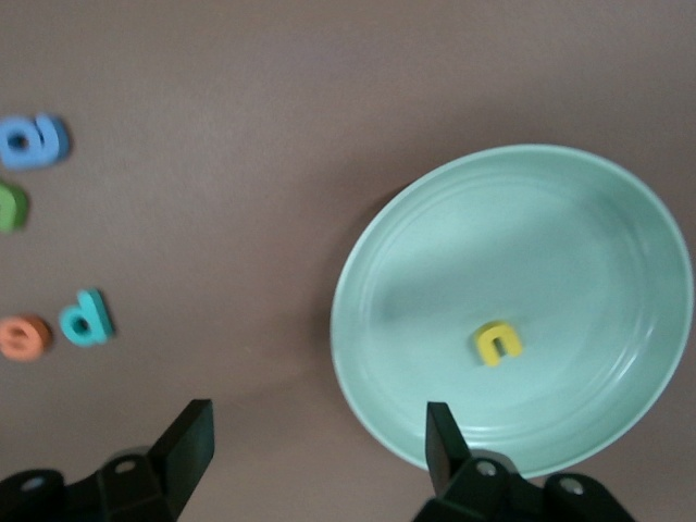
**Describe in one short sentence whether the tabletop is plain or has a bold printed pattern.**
The tabletop is a plain brownish surface with no bold printed pattern.

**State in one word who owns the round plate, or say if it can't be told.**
Unknown

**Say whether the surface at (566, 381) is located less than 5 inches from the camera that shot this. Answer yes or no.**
No

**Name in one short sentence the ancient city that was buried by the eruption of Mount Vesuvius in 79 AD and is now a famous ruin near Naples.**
The city was Pompeii.

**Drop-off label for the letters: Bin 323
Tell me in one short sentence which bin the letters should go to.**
The letters should go to bin 323.

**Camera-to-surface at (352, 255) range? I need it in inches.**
8.5

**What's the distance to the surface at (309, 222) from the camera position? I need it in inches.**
9.5

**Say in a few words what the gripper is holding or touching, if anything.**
Nothing, it's empty

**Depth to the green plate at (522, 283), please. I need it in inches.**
9.7

